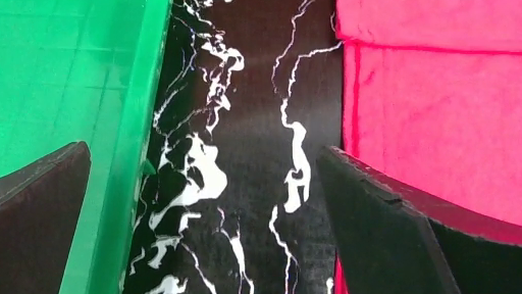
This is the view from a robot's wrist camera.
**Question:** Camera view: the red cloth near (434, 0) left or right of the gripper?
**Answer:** Confirmed: right.

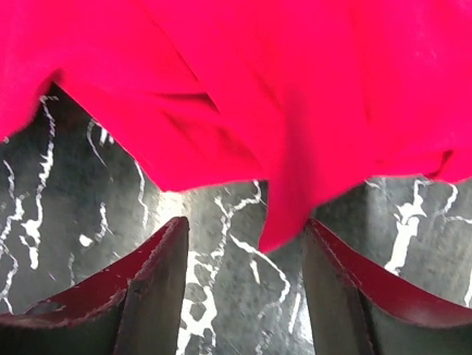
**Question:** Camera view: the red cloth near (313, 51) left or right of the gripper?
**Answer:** Confirmed: right.

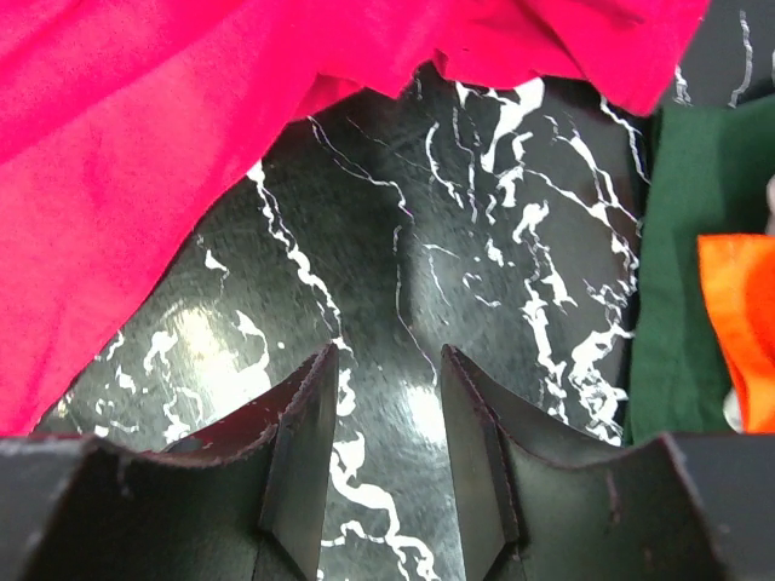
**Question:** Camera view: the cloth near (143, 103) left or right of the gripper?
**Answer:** Confirmed: left.

